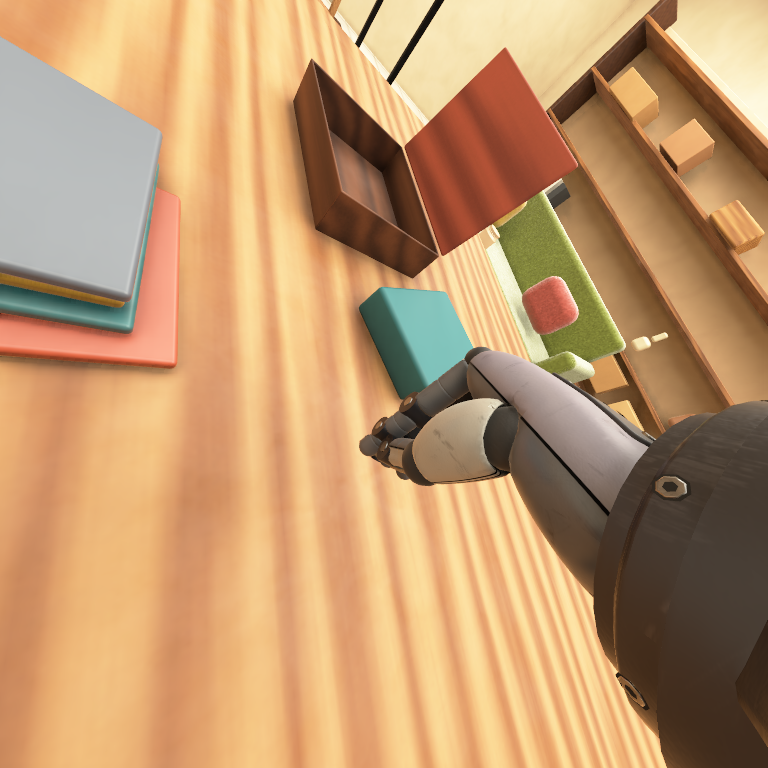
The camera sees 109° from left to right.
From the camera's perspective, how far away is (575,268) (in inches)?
90.89

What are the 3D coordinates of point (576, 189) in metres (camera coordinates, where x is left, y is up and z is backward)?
(-2.558, 2.585, -3.614)

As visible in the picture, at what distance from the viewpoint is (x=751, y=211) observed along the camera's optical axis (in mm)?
2573

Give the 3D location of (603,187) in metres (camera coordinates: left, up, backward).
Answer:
(-2.749, 2.461, -3.405)

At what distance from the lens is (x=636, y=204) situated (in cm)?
316.9

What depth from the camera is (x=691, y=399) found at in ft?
9.091

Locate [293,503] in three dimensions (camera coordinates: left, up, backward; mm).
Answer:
(57, -76, -173)

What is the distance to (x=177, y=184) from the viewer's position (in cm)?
20.0

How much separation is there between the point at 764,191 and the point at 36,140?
15.467ft

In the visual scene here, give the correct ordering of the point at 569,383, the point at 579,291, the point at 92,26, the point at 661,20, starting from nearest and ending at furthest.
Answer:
1. the point at 569,383
2. the point at 92,26
3. the point at 579,291
4. the point at 661,20

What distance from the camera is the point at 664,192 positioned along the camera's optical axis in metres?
3.007

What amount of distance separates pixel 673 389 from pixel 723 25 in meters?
4.575

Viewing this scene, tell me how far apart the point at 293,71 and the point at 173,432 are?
52.8cm

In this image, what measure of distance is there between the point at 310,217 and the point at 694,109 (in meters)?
5.051

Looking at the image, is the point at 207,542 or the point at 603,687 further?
the point at 603,687

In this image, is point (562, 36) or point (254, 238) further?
point (562, 36)

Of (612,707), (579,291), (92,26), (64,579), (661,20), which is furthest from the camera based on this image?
(661,20)

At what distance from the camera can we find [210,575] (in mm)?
134

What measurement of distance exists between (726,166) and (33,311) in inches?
192.09

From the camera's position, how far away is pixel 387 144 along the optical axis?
1.382ft

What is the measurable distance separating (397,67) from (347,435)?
12.563ft

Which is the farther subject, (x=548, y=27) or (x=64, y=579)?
(x=548, y=27)

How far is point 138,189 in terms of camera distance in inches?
5.81
